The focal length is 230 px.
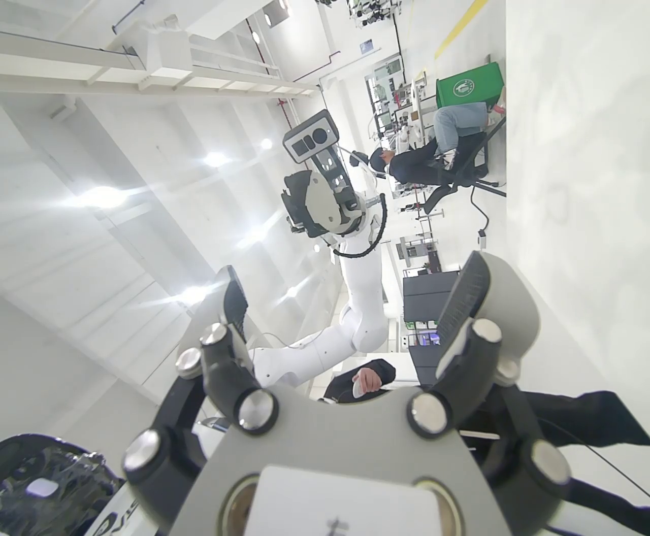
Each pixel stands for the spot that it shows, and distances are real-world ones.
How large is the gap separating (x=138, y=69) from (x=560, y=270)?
534.1cm

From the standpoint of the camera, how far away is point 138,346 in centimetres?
364.5

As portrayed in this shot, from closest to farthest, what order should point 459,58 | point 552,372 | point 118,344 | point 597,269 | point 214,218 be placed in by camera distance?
point 597,269
point 552,372
point 459,58
point 118,344
point 214,218

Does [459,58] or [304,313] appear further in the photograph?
[304,313]

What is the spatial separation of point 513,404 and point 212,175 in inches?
227.37

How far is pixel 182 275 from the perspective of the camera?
4.246 metres

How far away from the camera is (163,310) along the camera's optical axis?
3967mm

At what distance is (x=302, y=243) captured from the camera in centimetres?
686.0

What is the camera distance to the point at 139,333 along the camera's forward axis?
3.673 metres

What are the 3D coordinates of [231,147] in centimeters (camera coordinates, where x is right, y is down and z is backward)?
(-264.7, -240.0, -526.1)

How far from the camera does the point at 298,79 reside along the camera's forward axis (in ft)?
20.759

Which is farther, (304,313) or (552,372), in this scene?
(304,313)

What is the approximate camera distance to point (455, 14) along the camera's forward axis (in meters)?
2.385

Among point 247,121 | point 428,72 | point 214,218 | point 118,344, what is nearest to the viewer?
point 118,344

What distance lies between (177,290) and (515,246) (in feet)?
16.753

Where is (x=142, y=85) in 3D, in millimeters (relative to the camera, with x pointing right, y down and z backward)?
(-3343, -2739, -3744)

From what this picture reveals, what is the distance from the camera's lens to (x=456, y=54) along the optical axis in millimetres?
2634

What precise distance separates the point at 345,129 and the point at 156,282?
19.727ft

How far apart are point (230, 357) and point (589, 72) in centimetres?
31.9

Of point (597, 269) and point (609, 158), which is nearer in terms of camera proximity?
point (609, 158)

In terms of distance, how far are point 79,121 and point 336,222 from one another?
17.349 ft

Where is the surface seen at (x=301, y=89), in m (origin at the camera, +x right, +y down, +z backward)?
(-1.199, -4.469, -6.251)

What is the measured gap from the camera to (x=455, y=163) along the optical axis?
6.560ft
